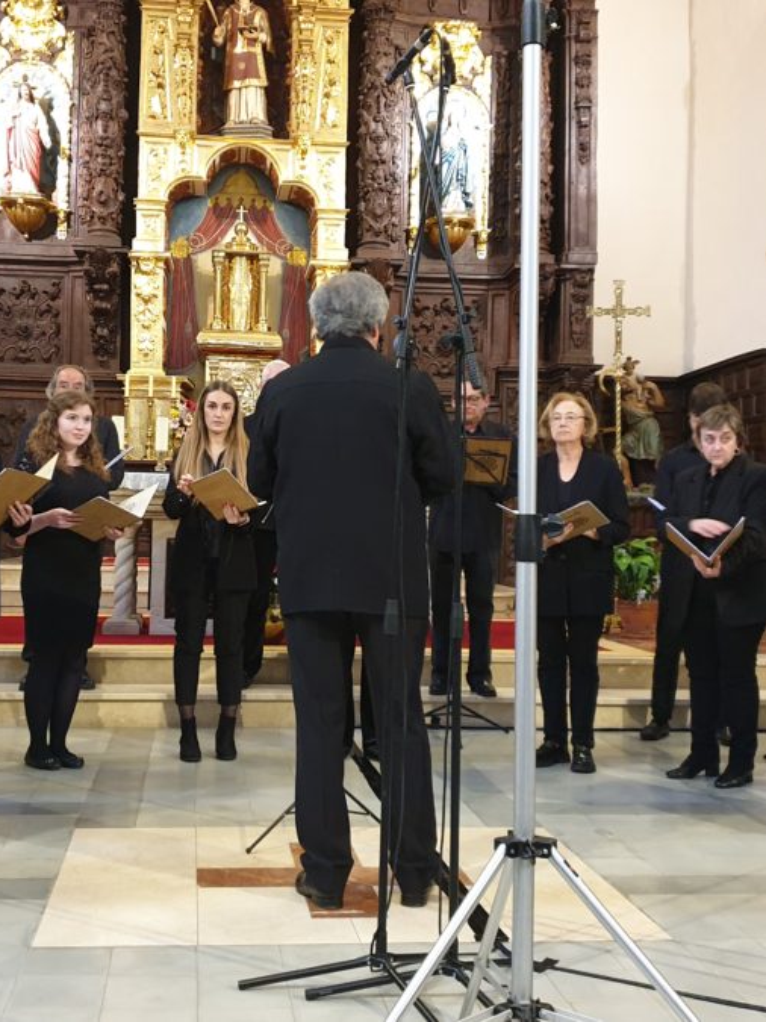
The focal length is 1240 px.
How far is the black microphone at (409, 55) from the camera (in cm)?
268.8
